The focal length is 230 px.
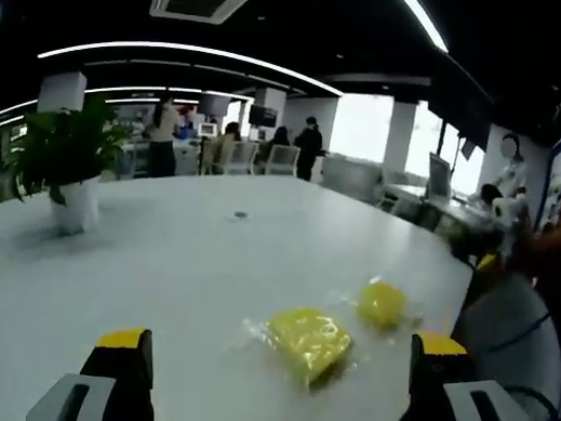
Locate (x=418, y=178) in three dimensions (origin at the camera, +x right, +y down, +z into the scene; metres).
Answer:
(2.798, -0.703, 4.021)

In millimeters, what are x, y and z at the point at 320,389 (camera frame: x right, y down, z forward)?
(44, 192, 191)

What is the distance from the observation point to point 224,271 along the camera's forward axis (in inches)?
15.25

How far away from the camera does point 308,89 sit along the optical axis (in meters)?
5.901

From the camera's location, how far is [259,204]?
801mm

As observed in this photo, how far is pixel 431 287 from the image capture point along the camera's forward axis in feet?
1.368

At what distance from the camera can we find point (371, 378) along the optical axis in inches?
8.06

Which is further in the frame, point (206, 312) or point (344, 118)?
point (344, 118)

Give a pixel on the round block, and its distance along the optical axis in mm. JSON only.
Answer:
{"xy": [382, 301], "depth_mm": 300}

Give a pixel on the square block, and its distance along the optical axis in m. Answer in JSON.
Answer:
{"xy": [309, 341], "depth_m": 0.216}

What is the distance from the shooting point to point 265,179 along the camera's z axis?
1.259m

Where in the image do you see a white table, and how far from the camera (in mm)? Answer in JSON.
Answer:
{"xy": [196, 271], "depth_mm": 369}

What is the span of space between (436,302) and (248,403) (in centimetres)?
40.3

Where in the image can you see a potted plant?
(71, 160)

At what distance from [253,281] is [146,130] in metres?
2.912

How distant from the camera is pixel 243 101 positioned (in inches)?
252.94

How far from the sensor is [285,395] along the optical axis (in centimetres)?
18.0

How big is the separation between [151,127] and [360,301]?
293.0 cm

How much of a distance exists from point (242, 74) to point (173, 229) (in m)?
5.637

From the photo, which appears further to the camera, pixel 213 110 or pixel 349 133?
pixel 349 133

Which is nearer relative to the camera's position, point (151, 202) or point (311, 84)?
point (151, 202)
